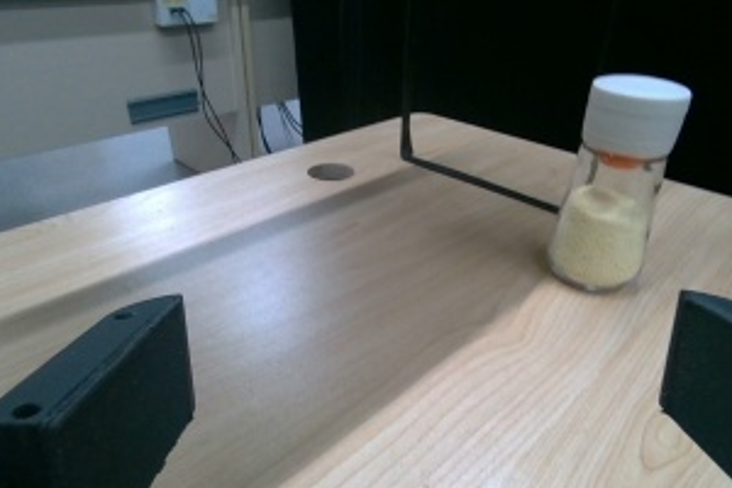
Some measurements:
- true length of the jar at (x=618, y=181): 5.4 in
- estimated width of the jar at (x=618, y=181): 2.0 in
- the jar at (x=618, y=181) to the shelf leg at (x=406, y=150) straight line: 11.8 in
